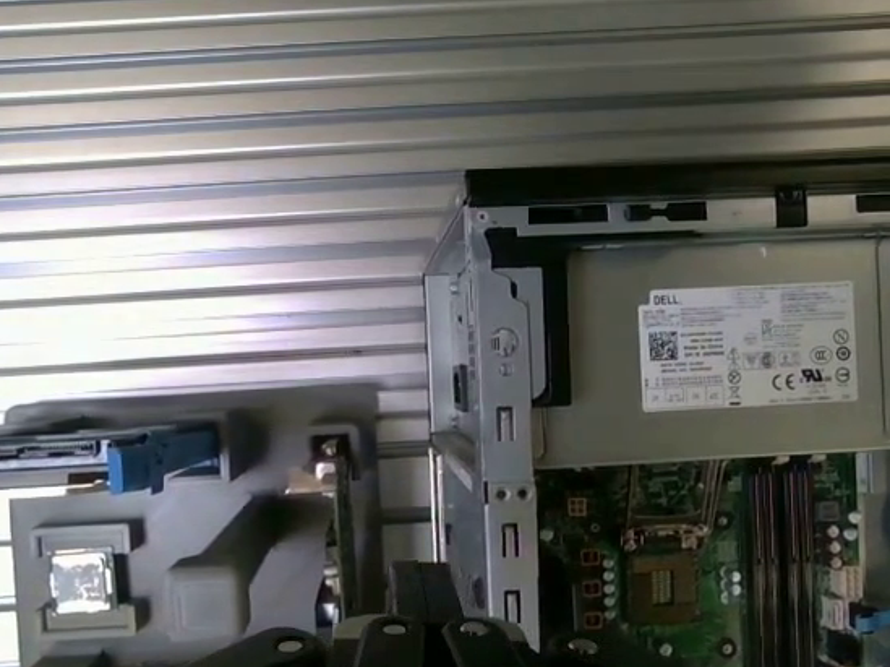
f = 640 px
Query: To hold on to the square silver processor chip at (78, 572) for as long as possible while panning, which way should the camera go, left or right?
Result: left
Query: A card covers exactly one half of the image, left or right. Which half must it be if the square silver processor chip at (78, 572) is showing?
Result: right
